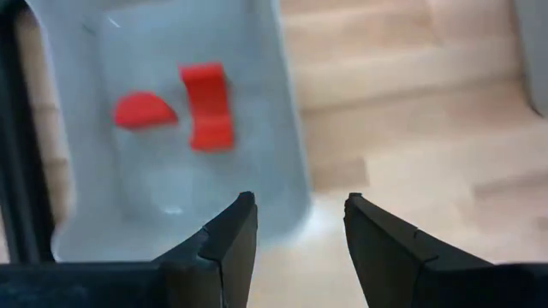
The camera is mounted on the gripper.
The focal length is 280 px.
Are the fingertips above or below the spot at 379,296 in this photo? above
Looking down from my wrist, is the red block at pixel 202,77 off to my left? yes
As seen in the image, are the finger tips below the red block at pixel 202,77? yes
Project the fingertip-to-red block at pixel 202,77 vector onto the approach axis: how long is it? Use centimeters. 11 cm
